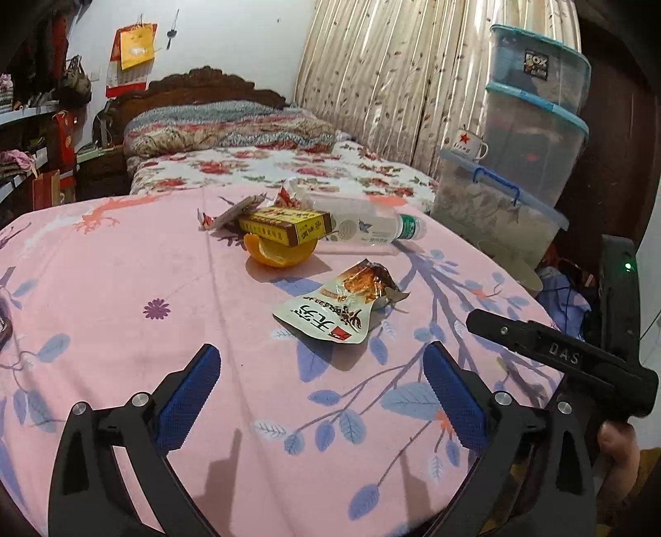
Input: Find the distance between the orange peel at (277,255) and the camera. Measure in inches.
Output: about 10.0 in
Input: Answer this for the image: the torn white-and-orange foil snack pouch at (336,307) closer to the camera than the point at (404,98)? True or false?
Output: true
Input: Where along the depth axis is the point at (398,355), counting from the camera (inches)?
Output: about 8.3 in
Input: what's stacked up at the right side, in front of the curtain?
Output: clear plastic storage bins
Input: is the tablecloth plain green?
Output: no, it's pink with a pattern of leaves and branches.
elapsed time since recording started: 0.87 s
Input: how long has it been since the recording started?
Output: it's been 0.87 s since the recording started.
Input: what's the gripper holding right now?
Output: nothing, it's open and empty
